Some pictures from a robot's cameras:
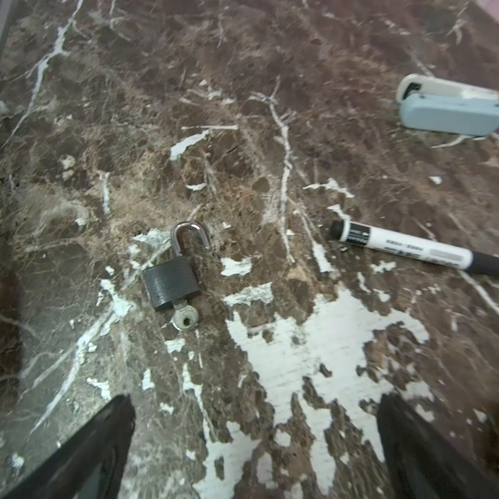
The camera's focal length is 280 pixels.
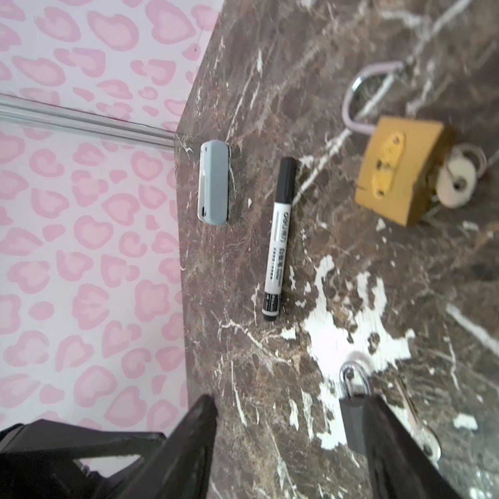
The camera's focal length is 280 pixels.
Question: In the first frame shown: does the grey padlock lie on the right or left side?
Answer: left

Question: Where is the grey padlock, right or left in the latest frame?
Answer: right

